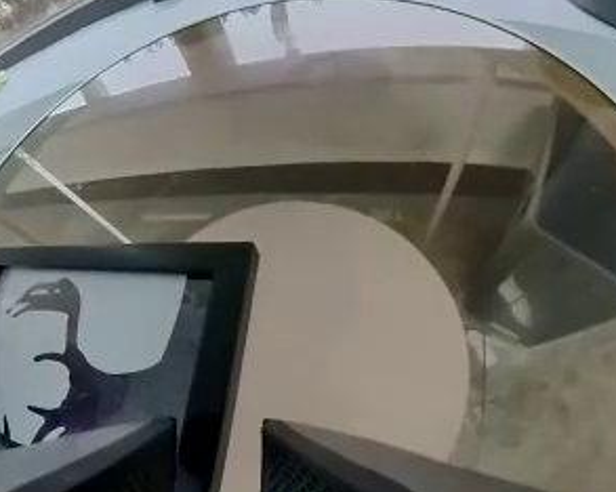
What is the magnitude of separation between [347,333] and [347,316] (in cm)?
2.1

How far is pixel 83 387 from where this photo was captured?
103 millimetres

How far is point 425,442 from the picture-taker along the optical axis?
0.313 meters

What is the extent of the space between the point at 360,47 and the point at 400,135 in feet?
0.364

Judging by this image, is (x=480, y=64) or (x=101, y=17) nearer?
(x=480, y=64)

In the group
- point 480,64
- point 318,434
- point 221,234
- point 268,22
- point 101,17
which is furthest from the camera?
point 101,17

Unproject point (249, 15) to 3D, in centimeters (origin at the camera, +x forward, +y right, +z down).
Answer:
(29.0, -4.9, -23.9)

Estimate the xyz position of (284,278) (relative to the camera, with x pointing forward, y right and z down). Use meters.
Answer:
(0.418, -0.030, 0.043)

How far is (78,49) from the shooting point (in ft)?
1.729

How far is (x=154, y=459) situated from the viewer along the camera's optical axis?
0.236ft

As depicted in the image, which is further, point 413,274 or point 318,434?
point 413,274

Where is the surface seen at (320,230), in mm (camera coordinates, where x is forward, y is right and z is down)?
(445, 18, -22)

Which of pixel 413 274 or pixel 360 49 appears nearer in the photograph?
pixel 360 49

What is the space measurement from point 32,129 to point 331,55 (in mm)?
338

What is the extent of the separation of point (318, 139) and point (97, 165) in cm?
27.8

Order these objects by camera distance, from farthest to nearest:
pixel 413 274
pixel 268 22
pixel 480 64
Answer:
pixel 413 274, pixel 268 22, pixel 480 64

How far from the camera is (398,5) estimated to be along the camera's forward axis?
25.6 cm

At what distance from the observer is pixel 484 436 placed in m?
0.441

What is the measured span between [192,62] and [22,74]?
69.5 cm

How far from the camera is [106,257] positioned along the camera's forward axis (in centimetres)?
13.1

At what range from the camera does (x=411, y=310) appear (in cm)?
38.6

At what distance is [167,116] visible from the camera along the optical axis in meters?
0.347
